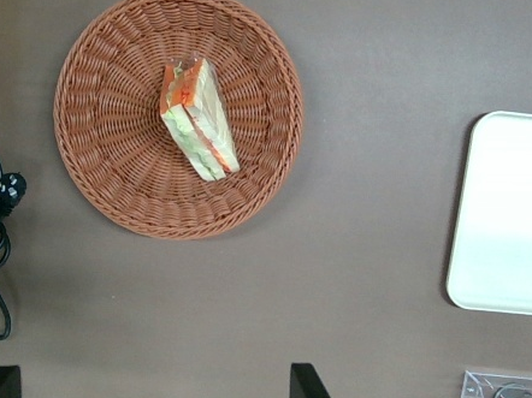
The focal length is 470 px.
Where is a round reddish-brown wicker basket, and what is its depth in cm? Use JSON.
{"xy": [110, 167], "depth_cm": 59.0}
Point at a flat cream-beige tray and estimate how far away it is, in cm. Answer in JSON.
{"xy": [531, 215], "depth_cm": 61.3}
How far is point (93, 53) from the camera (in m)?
0.553
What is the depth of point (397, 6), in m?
0.584
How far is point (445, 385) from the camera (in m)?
0.641
